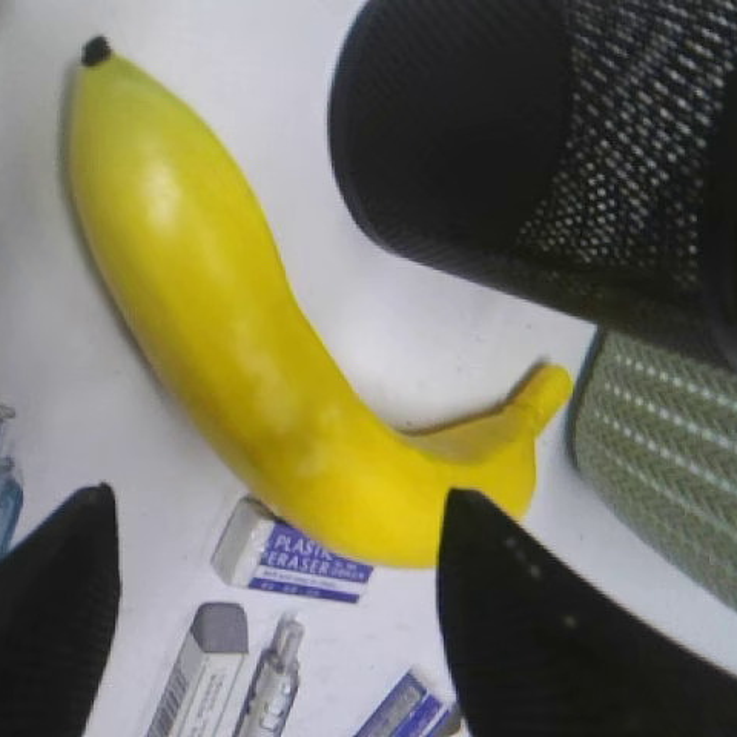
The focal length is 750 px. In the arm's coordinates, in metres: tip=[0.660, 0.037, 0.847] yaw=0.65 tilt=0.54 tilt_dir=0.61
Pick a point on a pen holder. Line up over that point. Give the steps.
Pen holder: at (538, 138)
Where the gripper would land: (118, 380)
Error right in the image ≈ 0.053 m
Error up in the image ≈ 0.059 m
Image right, in the arm's axes = (cos(yaw), sin(yaw)) = (cos(0.65), sin(0.65)) = (0.796, 0.605)
Image up, in the arm's axes = (-sin(yaw), cos(yaw)) = (-0.605, 0.796)
Move = error right × image right + error up × image up = 0.053 × (0.796, 0.605) + 0.059 × (-0.605, 0.796) = (0.006, 0.079) m
New position = tip + move = (0.660, 0.037) + (0.006, 0.079) = (0.666, 0.116) m
Distance to move = √(0.006² + 0.079²) = 0.079 m
Already lined up (within 0.02 m)? 0.079 ≥ 0.02, so no
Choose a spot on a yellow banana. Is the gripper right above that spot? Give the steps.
Yellow banana: at (232, 353)
Where the gripper would land: (118, 380)
Error right in the image ≈ 0.014 m
Error up in the image ≈ 0.015 m
Image right, in the arm's axes = (cos(yaw), sin(yaw)) = (cos(0.65), sin(0.65)) = (0.796, 0.605)
Image up, in the arm's axes = (-sin(yaw), cos(yaw)) = (-0.605, 0.796)
Move = error right × image right + error up × image up = 0.014 × (0.796, 0.605) + 0.015 × (-0.605, 0.796) = (0.002, 0.020) m
New position = tip + move = (0.660, 0.037) + (0.002, 0.020) = (0.662, 0.057) m
Distance to move = √(0.002² + 0.020²) = 0.02010 m
Lined up (within 0.02 m)? 0.02010 ≥ 0.02, so no
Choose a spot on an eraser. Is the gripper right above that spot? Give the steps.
Eraser: at (292, 558)
Where the gripper would land: (118, 380)
Error right in the image ≈ 0.042 m
Error up in the image ≈ -0.059 m
Image right, in the arm's axes = (cos(yaw), sin(yaw)) = (cos(0.65), sin(0.65)) = (0.796, 0.605)
Image up, in the arm's axes = (-sin(yaw), cos(yaw)) = (-0.605, 0.796)
Move = error right × image right + error up × image up = 0.042 × (0.796, 0.605) + (-0.059) × (-0.605, 0.796) = (0.069, -0.022) m
New position = tip + move = (0.660, 0.037) + (0.069, -0.022) = (0.729, 0.015) m
Distance to move = √(0.069² + (-0.022)²) = 0.072 m
Lined up (within 0.02 m)? 0.072 ≥ 0.02, so no
